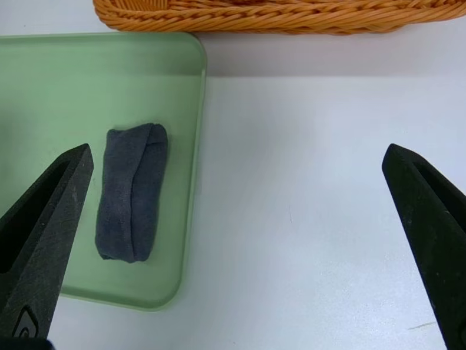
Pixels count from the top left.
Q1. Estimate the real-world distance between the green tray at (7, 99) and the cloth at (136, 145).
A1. 7.8in

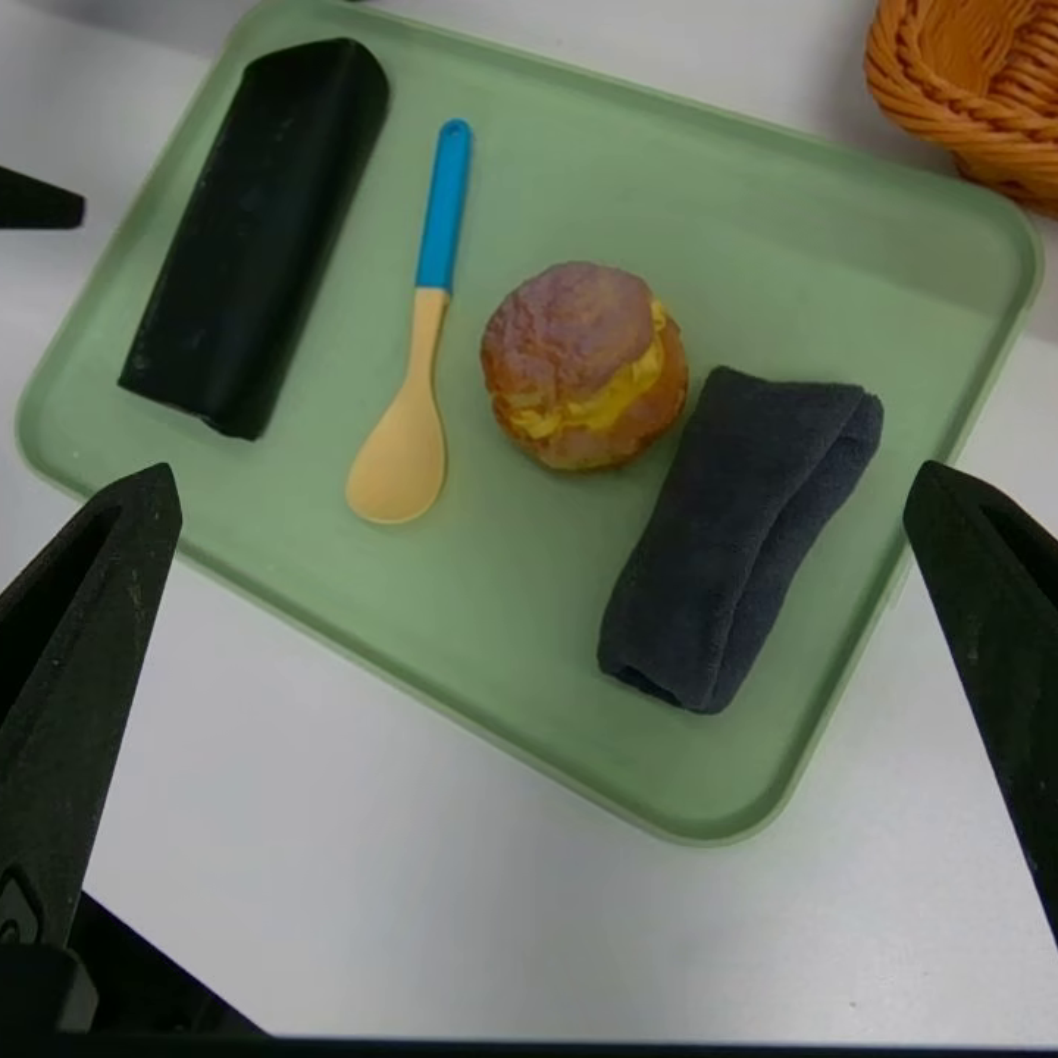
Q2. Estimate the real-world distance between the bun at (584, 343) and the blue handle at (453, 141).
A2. 5.5in

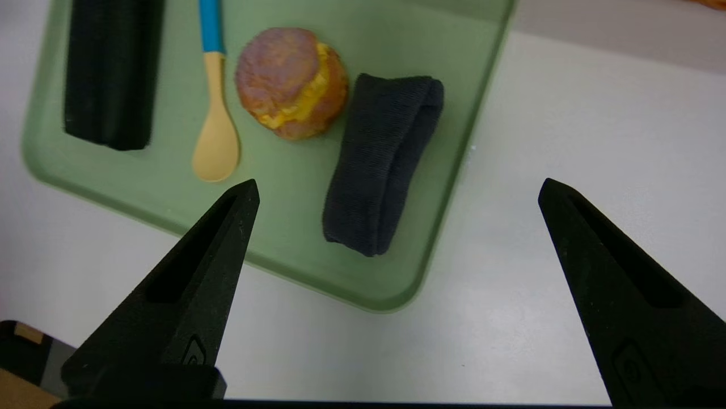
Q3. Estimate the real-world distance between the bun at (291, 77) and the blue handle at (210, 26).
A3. 4.3in

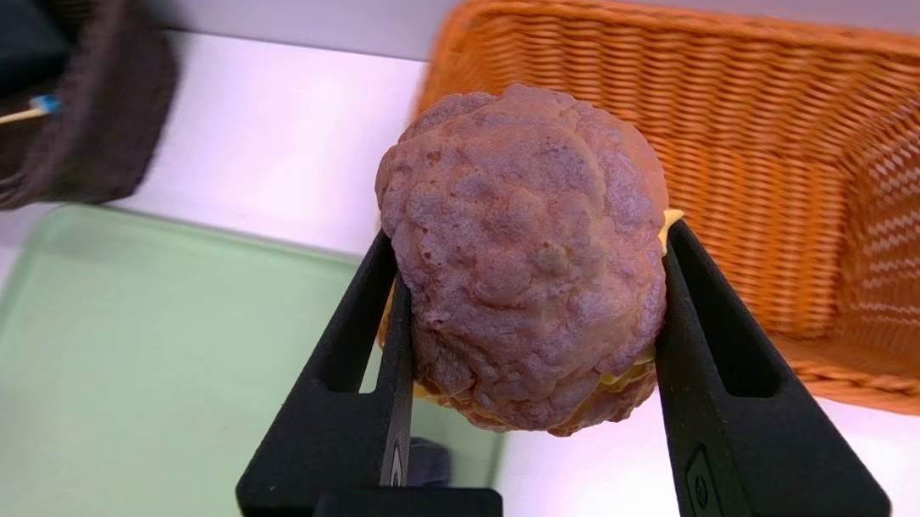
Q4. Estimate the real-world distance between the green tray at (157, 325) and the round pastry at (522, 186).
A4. 15.0in

